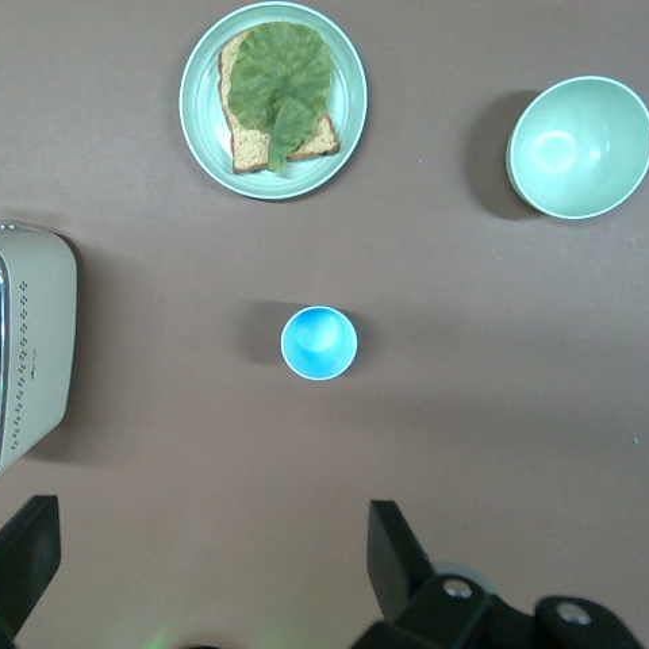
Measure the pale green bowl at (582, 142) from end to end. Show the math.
Physical size ~ 13.3 cm
Edge pixels: (534, 101), (629, 195)
Apparent size = sqrt((629 - 534)**2 + (195 - 101)**2) = 134 px
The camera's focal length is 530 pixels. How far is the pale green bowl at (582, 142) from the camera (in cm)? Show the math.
Depth = focal length * physical size / apparent size = 530 * 13.3 / 134 = 52.6 cm
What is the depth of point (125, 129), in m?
0.593
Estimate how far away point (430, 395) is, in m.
0.622
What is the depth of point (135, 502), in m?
0.674
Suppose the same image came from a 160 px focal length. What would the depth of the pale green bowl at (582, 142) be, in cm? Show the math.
Depth = focal length * physical size / apparent size = 160 * 13.3 / 134 = 15.9 cm
